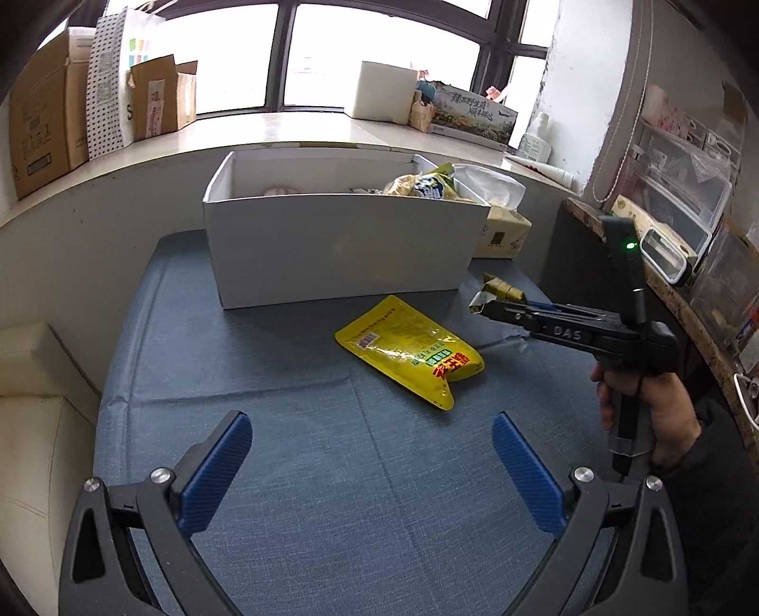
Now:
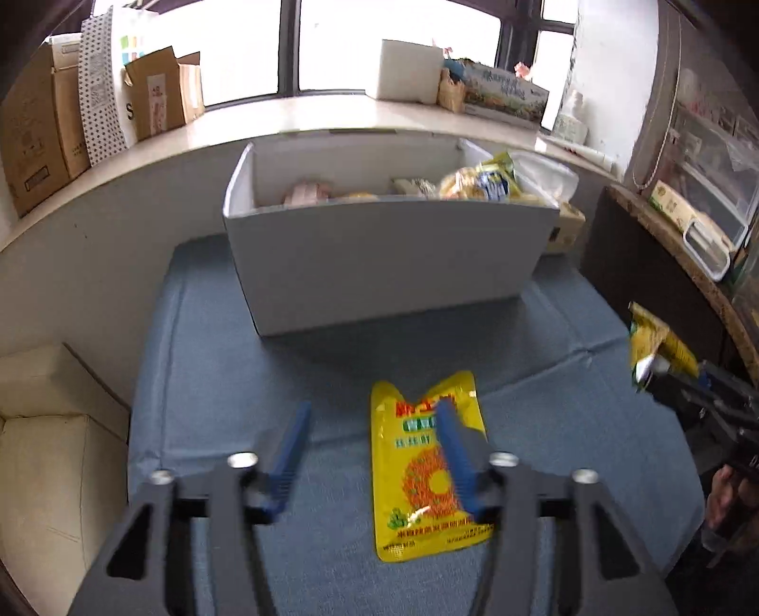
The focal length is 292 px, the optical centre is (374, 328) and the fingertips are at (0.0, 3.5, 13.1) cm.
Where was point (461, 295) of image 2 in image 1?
[399, 282]
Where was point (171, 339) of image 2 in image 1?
[150, 308]
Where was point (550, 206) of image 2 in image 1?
[479, 204]
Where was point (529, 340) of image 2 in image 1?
[462, 325]
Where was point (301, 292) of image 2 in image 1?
[260, 270]
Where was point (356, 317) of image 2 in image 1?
[304, 298]
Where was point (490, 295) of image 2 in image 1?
[429, 285]
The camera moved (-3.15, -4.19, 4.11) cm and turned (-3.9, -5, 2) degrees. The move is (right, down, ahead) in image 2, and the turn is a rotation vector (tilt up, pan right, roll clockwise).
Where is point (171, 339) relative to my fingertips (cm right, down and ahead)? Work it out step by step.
Same point in image 1: (150, 308)
Lens distortion: too large to triangulate
Depth by eye: about 23.6 cm
Right of the camera: about -19.8 cm
Down from the camera: about 1.1 cm
From the fingertips = (right, down, depth) - fingertips = (-19.8, 1.1, 23.6) - (0.0, 3.5, 13.1) = (-19.8, -2.4, 10.5) cm
Would the fingertips close on that exact spot? no
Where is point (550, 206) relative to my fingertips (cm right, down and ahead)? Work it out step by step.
Same point in image 1: (479, 204)
Lens distortion: too large to triangulate
Depth by eye: about 21.7 cm
Right of the camera: about 16.3 cm
Down from the camera: about -11.3 cm
From the fingertips = (right, down, depth) - fingertips = (16.3, -11.3, 21.7) - (0.0, 3.5, 13.1) = (16.3, -14.8, 8.6) cm
Would the fingertips close on that exact spot? no
